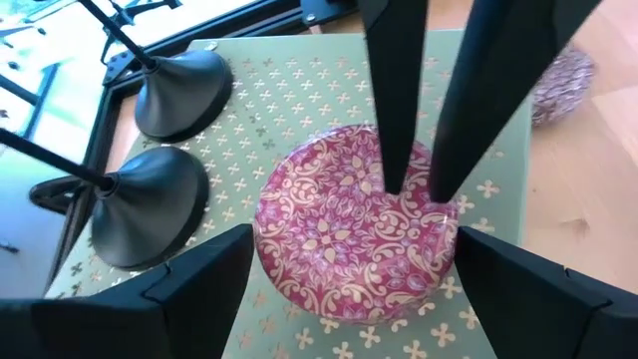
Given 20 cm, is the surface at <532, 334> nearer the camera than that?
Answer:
Yes.
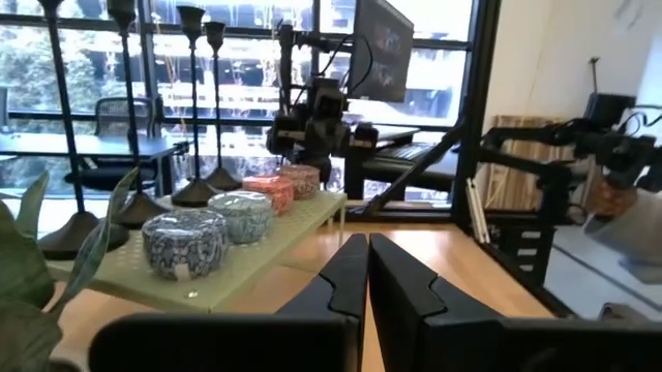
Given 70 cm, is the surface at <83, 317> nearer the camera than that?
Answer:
Yes.
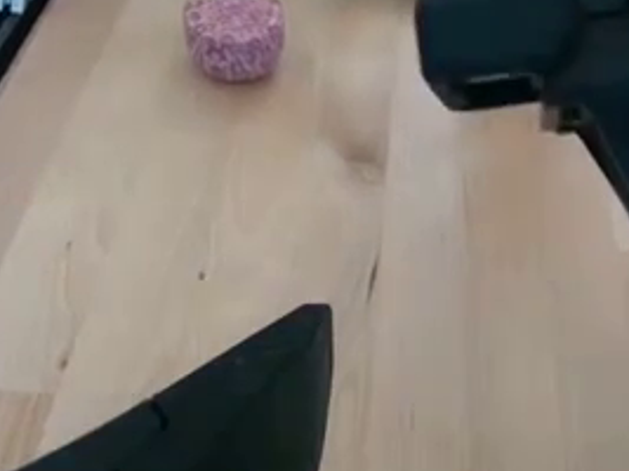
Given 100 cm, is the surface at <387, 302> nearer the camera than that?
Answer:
Yes.
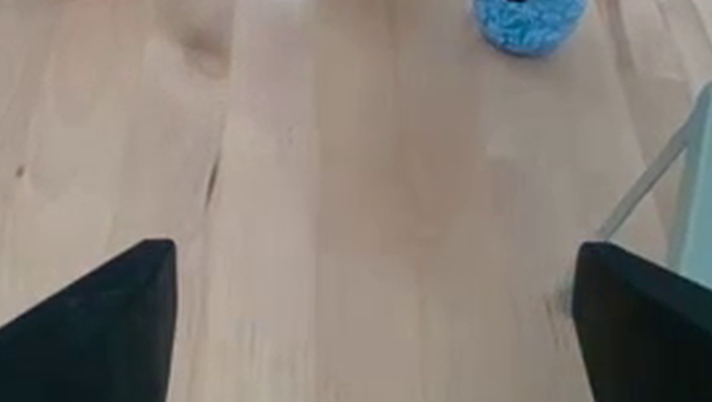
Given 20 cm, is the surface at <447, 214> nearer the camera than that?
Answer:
No.
